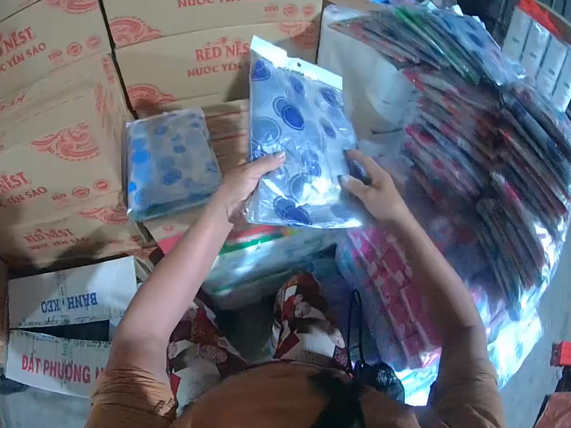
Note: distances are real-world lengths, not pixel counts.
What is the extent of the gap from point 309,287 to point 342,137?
0.393 m

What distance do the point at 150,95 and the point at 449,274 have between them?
0.827 m

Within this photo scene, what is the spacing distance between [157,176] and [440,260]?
54.5 centimetres

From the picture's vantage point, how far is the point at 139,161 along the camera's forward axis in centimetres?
53.7

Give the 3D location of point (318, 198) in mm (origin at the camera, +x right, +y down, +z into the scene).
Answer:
(48, -22, 397)

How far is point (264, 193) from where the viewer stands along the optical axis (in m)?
0.362

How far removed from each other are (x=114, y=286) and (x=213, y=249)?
44.6 cm

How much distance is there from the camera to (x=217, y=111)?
2.381 feet

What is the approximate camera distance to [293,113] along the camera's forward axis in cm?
39.5

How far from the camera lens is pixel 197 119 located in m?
0.663

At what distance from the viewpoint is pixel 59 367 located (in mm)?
440

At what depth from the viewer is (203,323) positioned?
24.53 inches

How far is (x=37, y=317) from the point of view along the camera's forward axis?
50.0 centimetres

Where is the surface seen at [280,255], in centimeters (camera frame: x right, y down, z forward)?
(-1.3, 11.6, 76.4)

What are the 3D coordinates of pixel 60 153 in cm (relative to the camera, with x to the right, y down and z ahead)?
(-41.5, -10.6, 37.6)

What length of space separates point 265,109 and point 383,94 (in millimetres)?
317

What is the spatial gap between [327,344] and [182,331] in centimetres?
32.4

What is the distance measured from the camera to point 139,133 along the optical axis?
59.6 cm
